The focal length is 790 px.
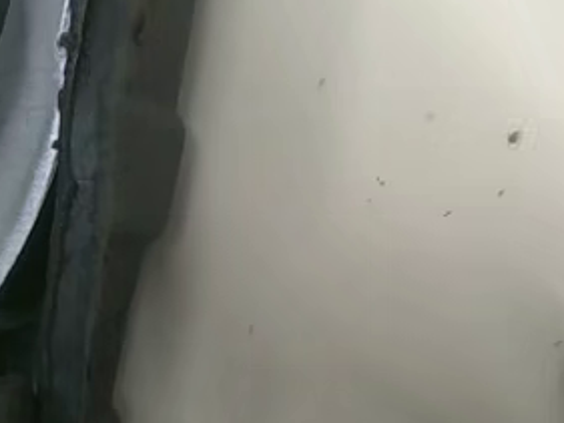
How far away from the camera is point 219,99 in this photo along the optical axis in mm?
122

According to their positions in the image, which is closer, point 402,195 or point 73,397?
point 73,397

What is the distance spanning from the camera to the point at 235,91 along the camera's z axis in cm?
12.2

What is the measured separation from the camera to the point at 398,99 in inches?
4.59

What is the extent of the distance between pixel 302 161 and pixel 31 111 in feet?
0.135

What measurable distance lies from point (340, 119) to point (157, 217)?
0.031 m

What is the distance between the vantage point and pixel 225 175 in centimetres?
12.2

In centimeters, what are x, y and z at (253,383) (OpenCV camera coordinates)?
(-0.4, 2.6, 11.8)

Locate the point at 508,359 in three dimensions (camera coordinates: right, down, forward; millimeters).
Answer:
(31, 20, 107)

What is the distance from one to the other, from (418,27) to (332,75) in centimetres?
1.4

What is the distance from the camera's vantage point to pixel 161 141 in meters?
0.104

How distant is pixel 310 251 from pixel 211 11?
1.56 inches

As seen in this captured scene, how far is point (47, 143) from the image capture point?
0.307 feet

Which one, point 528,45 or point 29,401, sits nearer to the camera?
point 29,401

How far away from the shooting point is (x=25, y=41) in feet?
0.311

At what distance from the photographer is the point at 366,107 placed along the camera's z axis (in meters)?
0.118
